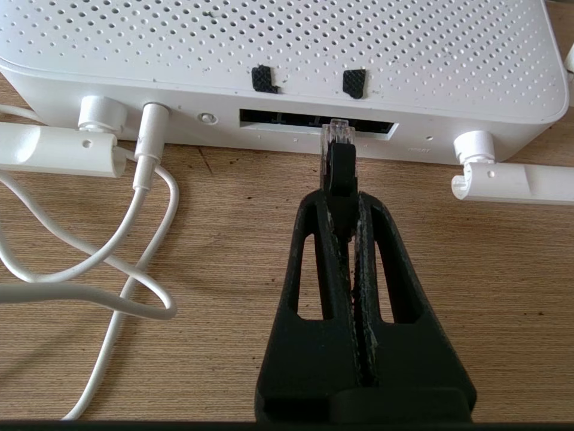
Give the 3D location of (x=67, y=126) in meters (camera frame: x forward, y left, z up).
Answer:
(0.141, 0.077, 0.031)

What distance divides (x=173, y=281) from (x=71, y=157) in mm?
49

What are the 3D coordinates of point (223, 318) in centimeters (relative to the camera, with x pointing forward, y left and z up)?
(13.0, 2.1, -3.4)

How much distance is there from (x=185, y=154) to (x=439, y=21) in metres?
0.105

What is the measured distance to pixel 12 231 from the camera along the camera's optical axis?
0.134m

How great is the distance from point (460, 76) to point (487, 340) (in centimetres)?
9.4

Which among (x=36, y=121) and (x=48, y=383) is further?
(x=36, y=121)

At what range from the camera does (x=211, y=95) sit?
12.2 cm

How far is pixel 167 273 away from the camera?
0.133 m

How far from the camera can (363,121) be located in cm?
13.5

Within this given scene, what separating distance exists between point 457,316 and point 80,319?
128 mm

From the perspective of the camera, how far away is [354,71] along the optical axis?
4.96 inches

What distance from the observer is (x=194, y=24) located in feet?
0.417

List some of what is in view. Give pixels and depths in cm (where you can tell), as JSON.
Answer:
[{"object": "ethernet cable", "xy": [338, 133]}, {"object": "thin white cord", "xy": [149, 155]}, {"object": "router", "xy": [283, 54], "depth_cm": 12.7}]

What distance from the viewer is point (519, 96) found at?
0.435ft

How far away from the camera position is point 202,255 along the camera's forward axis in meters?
0.137

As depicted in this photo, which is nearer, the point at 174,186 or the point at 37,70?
the point at 37,70
